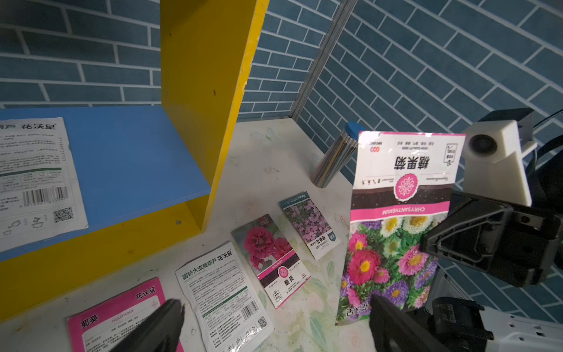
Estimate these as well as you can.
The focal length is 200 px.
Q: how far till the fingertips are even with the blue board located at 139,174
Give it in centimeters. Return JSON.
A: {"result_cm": 19.2}
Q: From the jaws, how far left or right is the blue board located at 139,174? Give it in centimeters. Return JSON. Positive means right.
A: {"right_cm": -18.9}
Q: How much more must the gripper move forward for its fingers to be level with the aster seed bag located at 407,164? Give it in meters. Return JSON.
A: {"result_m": 0.087}
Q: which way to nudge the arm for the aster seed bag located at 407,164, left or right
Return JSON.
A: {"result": "right"}
